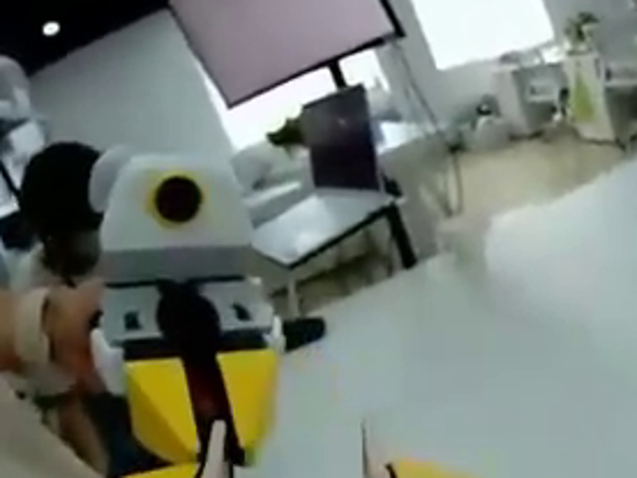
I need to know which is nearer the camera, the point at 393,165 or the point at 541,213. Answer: The point at 541,213.
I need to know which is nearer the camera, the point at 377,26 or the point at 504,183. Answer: The point at 377,26.
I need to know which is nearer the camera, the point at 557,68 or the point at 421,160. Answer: The point at 421,160.
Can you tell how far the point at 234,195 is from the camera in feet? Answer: 0.8 feet.
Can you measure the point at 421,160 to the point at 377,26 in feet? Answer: 6.2 feet.
